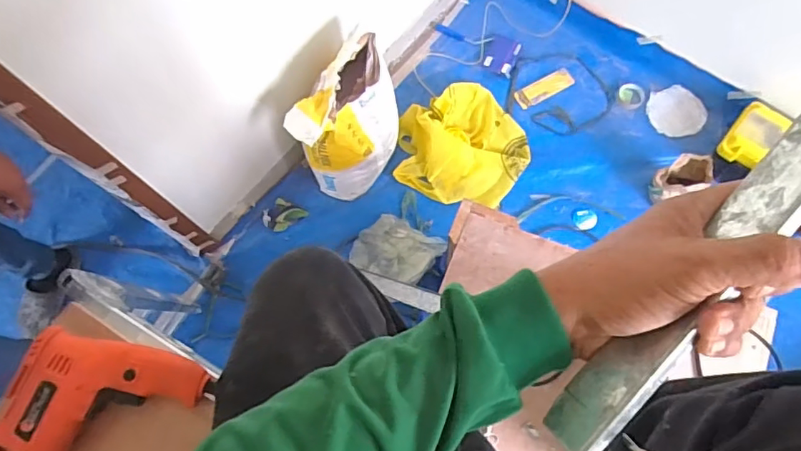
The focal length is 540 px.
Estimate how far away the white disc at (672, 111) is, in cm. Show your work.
Endpoints: (645, 112), (707, 112)
Real span ≈ 19.8 cm
Span in the image = 707 − 645 = 62 px
Distance from the camera = focal length × real span / span in the image = 540 × 19.8 / 62 = 172.5 cm
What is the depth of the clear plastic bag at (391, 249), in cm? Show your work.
Endpoints: (359, 233), (429, 268)
Real span ≈ 22.7 cm
Span in the image = √((429 − 359)² + (268 − 233)²) = 78 px
Distance from the camera = focal length × real span / span in the image = 540 × 22.7 / 78 = 157.2 cm
